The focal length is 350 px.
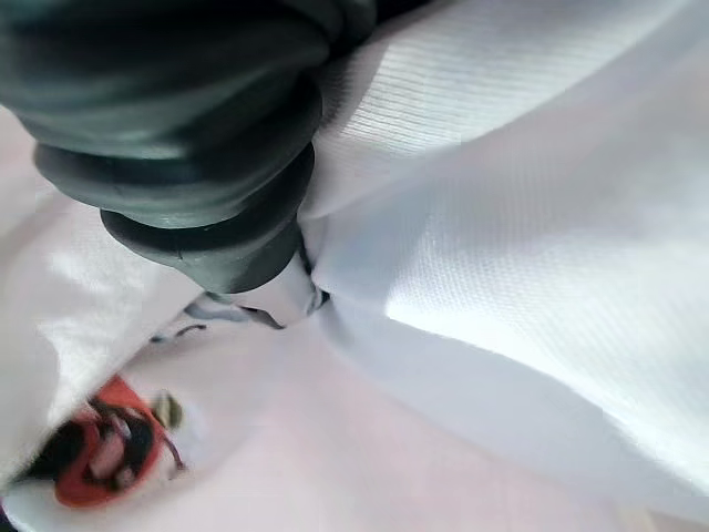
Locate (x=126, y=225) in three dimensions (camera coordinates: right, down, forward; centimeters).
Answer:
(-4.2, -1.1, 6.8)

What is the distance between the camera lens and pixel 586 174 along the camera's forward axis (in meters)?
0.07

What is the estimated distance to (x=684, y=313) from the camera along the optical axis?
65 mm

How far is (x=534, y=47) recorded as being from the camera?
2.11 inches

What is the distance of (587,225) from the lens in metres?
0.07

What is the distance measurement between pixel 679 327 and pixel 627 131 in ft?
0.13

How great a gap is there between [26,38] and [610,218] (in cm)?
9.6

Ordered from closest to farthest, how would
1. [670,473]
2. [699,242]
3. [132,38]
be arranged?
[132,38], [699,242], [670,473]

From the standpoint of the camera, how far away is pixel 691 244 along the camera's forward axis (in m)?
0.06

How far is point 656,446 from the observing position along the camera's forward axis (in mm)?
82

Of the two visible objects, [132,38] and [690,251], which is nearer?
[132,38]

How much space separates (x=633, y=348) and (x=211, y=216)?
0.09m

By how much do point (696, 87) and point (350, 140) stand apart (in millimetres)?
64

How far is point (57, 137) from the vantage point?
0.05 meters

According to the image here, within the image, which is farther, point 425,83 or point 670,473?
point 670,473

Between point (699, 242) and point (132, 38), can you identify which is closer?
point (132, 38)

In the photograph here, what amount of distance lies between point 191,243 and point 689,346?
0.10 metres

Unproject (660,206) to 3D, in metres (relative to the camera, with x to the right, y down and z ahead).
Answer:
(0.059, -0.014, 0.064)

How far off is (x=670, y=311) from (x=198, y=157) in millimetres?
89

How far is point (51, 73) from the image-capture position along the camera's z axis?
0.138 feet

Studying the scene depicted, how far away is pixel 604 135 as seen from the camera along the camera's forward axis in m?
0.07

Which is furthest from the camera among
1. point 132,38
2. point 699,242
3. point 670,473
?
point 670,473

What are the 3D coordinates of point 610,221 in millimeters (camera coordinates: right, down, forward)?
(53, -12, 68)
